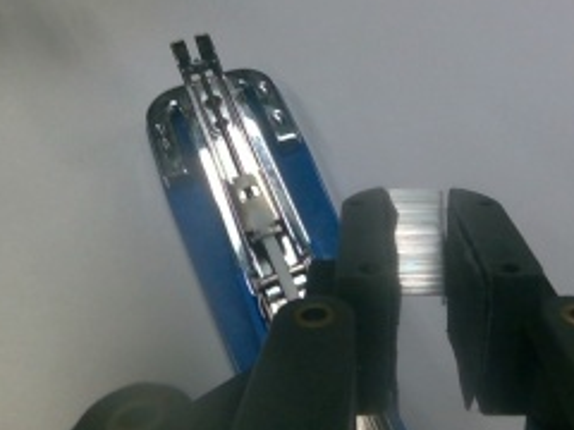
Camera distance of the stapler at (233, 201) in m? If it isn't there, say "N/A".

0.174

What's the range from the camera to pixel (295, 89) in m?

0.239

